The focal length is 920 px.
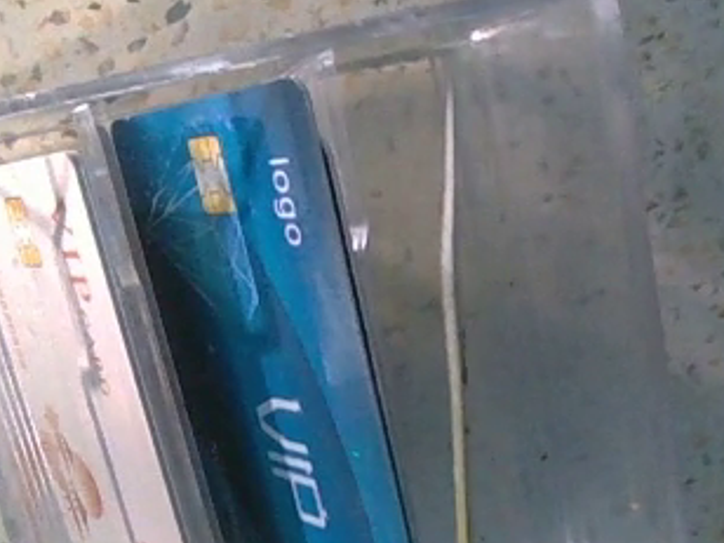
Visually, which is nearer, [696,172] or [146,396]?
[146,396]

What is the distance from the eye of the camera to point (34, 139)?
0.17 metres

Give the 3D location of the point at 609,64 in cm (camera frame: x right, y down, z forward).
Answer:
(4.4, -3.7, 16.1)

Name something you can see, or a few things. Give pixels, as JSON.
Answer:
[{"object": "pale card", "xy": [55, 419]}, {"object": "blue card", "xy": [266, 372]}]

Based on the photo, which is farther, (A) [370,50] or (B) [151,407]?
(A) [370,50]

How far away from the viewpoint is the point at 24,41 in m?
0.17

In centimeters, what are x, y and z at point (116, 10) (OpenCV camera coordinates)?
(-4.3, -4.6, 16.9)

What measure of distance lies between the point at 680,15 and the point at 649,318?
0.06 metres

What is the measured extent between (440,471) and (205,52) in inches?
3.51

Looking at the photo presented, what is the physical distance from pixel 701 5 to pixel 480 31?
0.04 meters

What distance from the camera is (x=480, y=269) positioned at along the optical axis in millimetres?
171

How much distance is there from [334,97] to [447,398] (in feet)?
0.20

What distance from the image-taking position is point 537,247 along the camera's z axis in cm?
16.9

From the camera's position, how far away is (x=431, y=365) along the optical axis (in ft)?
0.57

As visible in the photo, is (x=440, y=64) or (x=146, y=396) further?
(x=440, y=64)

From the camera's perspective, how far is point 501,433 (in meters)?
0.18

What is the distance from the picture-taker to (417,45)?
164mm

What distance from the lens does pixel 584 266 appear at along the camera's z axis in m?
0.17
